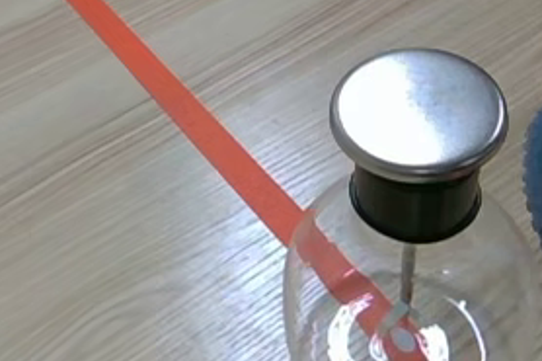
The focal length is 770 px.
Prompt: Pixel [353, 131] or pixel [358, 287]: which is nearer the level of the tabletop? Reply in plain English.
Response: The one that's lower is pixel [358, 287].

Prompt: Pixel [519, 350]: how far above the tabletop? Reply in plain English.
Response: Relative to the tabletop, the height of pixel [519, 350] is 33 mm.

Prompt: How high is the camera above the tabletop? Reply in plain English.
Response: The lens's height over the tabletop is 323 mm.

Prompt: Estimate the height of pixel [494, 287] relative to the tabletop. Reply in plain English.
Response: Measured up from the tabletop, pixel [494, 287] is at 77 mm.

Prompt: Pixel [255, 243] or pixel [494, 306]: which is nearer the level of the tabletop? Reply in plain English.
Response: Of pixel [255, 243] and pixel [494, 306], pixel [255, 243] is lower.

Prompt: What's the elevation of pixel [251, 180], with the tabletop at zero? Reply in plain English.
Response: Measured up from the tabletop, pixel [251, 180] is at 0 mm.

